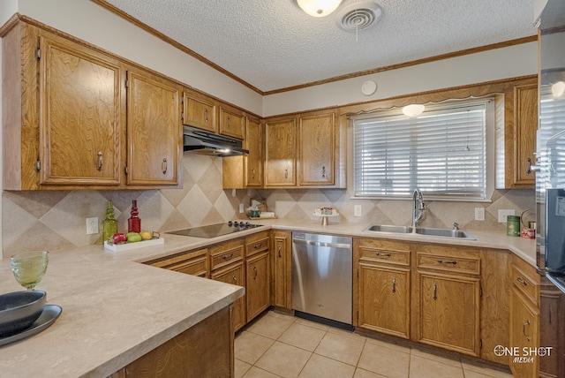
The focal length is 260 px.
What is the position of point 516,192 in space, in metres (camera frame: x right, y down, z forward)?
(2.08, 0.03, 2.29)

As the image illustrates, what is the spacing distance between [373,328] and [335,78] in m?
2.52

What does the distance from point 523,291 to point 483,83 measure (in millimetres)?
1679

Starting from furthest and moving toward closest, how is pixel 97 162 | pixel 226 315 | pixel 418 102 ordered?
pixel 418 102 > pixel 97 162 > pixel 226 315

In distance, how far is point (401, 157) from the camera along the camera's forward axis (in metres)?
2.77

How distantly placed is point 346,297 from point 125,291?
1912 mm

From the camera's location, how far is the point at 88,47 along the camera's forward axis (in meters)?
1.59

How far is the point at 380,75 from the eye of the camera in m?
2.63

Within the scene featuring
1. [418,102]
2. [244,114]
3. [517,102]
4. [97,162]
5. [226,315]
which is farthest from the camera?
[244,114]

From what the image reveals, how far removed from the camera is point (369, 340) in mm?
2273

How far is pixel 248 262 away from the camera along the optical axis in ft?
8.06

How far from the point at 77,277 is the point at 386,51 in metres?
2.75

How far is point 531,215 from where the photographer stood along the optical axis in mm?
2221

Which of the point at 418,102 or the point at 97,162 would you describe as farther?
the point at 418,102

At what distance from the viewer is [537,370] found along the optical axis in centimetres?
138

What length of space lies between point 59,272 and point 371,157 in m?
2.78

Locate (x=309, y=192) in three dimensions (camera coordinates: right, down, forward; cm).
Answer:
(34, 4, 322)

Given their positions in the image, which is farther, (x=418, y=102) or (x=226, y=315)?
(x=418, y=102)

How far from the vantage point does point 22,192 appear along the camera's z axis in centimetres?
157

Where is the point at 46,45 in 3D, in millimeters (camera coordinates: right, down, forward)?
(-1283, -780, 1403)

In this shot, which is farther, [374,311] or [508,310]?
[374,311]

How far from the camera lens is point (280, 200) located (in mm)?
3420

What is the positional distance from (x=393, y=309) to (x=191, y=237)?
1.82 m
